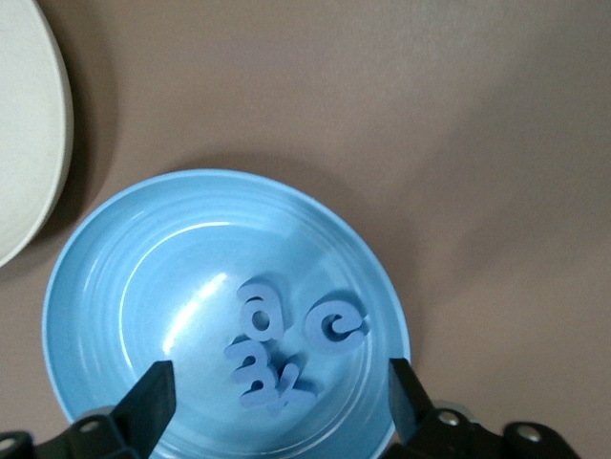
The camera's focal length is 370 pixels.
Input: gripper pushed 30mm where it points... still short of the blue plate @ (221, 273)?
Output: yes
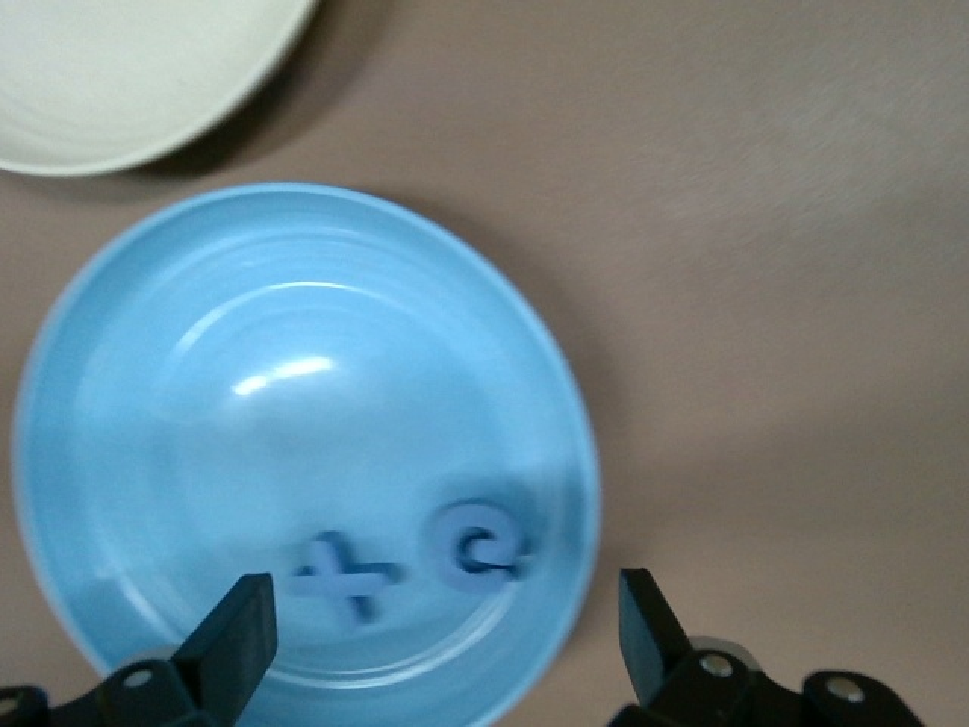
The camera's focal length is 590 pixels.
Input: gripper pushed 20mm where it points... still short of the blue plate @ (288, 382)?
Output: yes
